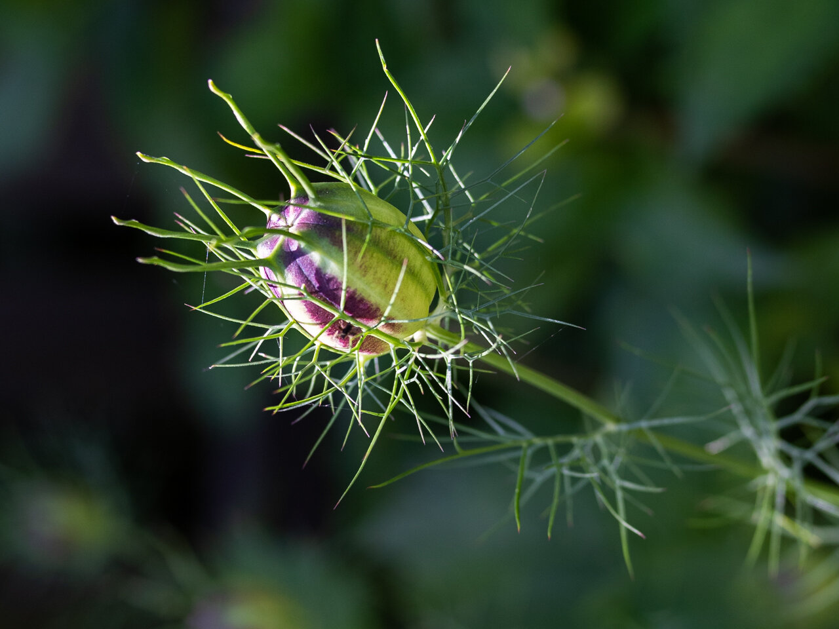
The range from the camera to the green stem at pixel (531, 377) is 5 inches.
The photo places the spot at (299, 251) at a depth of 5 inches.
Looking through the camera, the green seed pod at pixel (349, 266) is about 5 inches away.
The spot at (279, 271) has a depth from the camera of 5 inches.
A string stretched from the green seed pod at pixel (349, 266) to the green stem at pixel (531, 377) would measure 1 inch.
